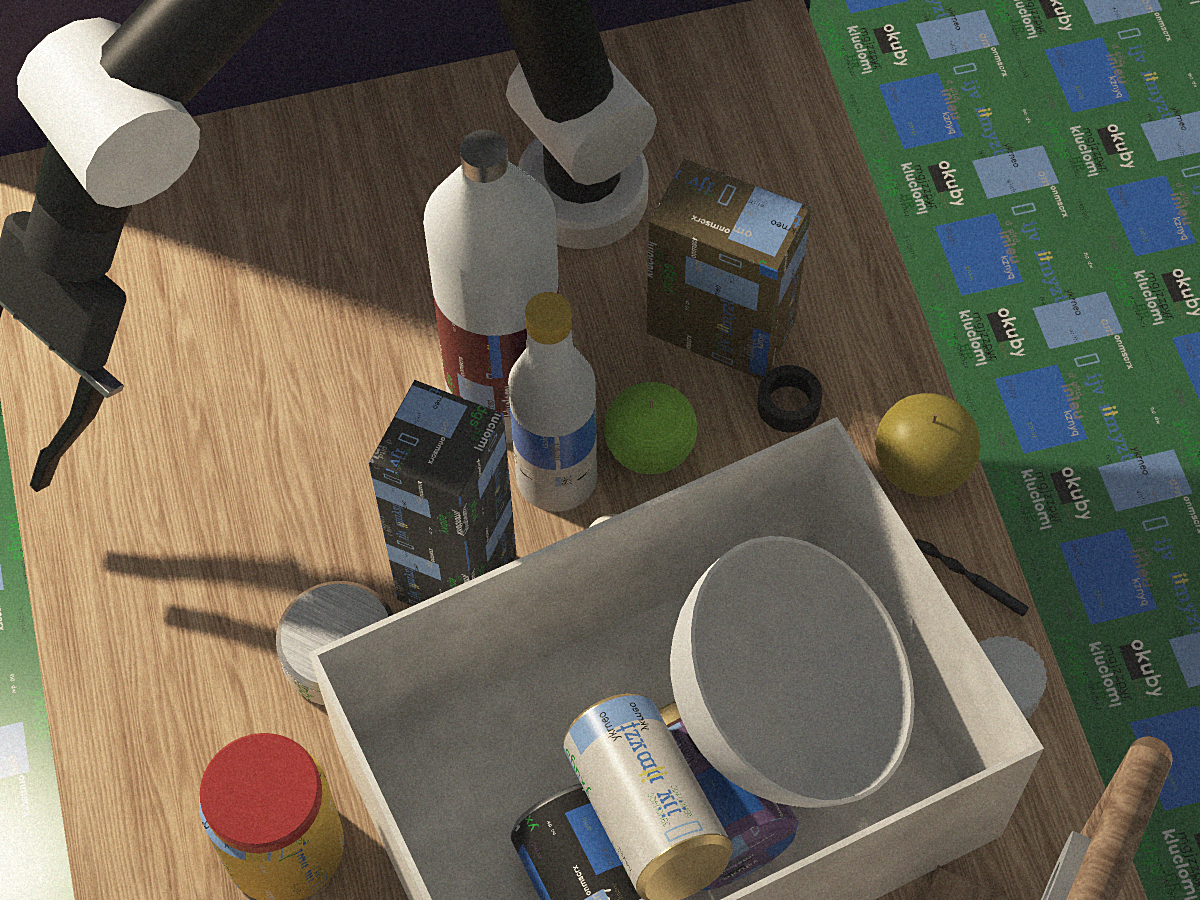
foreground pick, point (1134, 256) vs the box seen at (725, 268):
the box seen at (725, 268)
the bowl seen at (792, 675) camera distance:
149 cm
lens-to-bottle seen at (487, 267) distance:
145 cm
